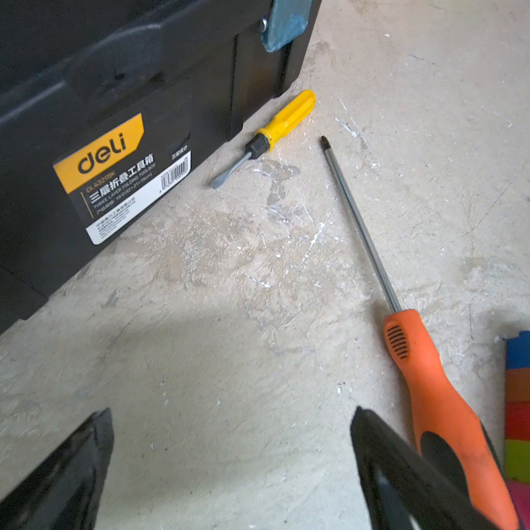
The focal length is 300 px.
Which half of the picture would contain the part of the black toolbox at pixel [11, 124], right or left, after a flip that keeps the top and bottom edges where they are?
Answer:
right
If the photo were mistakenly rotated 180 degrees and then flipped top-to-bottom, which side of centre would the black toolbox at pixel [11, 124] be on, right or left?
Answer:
right
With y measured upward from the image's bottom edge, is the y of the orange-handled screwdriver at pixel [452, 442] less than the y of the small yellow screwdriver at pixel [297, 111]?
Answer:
yes
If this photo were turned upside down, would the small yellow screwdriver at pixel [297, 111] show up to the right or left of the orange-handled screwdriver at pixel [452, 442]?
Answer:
right
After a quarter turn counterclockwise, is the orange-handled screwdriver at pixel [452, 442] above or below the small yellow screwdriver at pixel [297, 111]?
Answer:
above
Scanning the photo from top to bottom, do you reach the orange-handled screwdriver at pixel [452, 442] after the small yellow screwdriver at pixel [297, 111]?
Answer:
yes
